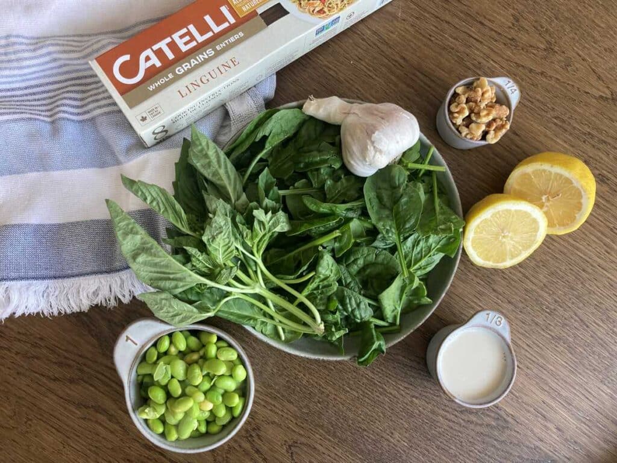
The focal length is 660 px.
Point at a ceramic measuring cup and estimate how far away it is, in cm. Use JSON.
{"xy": [133, 399], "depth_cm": 46.4}
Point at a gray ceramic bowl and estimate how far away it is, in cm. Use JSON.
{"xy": [407, 319], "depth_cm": 47.8}
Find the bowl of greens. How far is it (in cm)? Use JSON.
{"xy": [297, 238], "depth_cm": 46.2}
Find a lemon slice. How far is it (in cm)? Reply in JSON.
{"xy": [555, 188], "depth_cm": 48.1}
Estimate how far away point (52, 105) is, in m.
0.494
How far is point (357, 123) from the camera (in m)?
0.449
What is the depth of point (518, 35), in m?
0.521
